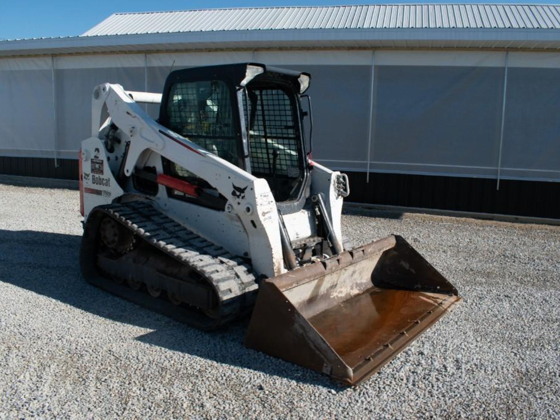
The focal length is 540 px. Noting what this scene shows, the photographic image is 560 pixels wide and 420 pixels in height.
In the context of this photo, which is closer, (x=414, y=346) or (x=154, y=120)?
(x=414, y=346)

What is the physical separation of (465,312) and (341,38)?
701 centimetres

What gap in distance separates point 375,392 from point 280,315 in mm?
859

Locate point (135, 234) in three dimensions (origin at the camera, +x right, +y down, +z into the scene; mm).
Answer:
(-1450, 251, 5430)

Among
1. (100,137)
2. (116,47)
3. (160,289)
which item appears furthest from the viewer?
(116,47)

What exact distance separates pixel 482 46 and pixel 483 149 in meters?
2.03

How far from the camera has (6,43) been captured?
44.4 feet

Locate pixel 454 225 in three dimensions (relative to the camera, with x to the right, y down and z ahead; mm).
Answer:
(3273, 290, 10019)

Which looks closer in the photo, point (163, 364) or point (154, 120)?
point (163, 364)

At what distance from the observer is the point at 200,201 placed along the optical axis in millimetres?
5193

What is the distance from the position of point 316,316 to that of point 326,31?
7526 millimetres

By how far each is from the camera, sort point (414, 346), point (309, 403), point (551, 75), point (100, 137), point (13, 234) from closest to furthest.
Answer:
1. point (309, 403)
2. point (414, 346)
3. point (100, 137)
4. point (13, 234)
5. point (551, 75)

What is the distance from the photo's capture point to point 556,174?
34.8 feet

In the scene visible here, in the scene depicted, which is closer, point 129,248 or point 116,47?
point 129,248

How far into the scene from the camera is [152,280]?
5.10 m

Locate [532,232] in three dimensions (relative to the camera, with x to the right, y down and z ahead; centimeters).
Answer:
(458, 41, 965)

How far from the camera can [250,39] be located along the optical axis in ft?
36.9

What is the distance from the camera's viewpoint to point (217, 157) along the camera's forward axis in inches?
196

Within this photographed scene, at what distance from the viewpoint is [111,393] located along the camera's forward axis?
351cm

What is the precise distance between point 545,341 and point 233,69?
368cm

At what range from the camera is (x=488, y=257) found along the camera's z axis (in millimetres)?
7696

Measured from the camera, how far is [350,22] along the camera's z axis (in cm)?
1403

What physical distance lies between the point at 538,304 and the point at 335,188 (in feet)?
8.15
